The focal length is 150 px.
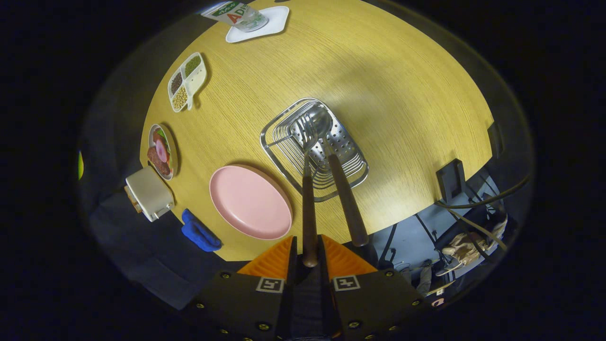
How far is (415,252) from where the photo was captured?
1068mm

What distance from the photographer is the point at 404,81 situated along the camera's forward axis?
15.3cm

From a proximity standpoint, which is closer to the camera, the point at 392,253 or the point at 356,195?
the point at 356,195

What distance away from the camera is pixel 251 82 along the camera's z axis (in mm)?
209

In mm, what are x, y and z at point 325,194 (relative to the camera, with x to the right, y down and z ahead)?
(32, 42, 259)

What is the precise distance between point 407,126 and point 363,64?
0.129 meters

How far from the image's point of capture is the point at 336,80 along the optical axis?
0.600 feet

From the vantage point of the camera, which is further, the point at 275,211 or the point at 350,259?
the point at 275,211

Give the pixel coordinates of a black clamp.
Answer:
(451,178)

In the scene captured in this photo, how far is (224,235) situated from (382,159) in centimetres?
50.1

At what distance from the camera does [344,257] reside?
0.313 ft

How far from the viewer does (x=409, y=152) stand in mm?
196

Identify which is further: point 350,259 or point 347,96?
point 347,96

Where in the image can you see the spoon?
(348, 204)

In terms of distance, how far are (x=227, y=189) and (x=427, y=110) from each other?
423 millimetres

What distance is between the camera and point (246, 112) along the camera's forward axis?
0.767 feet

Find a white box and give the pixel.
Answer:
(148, 193)

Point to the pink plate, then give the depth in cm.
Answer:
(250, 201), 30.2 cm

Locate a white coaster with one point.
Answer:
(275, 21)

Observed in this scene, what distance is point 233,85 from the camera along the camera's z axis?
21.5 cm

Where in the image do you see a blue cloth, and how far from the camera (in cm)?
[201,232], 39.0 cm

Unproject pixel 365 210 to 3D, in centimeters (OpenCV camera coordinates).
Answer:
(10.5, 7.7, 25.2)

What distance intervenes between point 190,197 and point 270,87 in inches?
17.34
